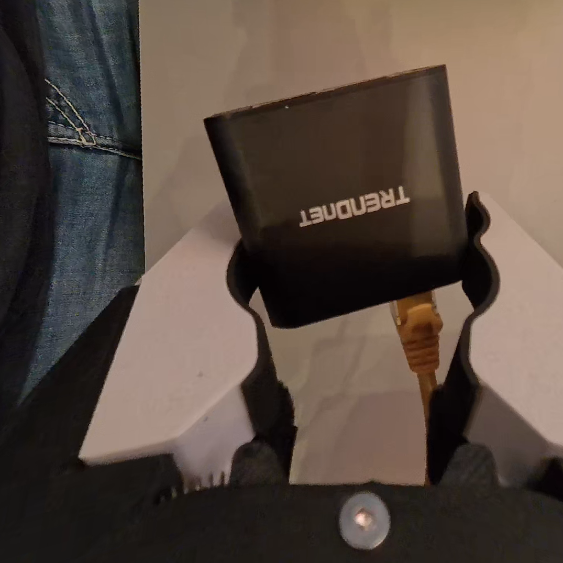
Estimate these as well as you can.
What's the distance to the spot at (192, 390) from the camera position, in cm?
7.5 centimetres.

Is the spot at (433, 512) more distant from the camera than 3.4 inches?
No.

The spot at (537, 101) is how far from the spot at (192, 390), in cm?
32.8 centimetres.

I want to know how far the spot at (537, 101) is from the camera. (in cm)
27.6 centimetres.

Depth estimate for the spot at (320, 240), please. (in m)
0.094 metres.

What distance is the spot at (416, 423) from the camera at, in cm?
26.9 centimetres.

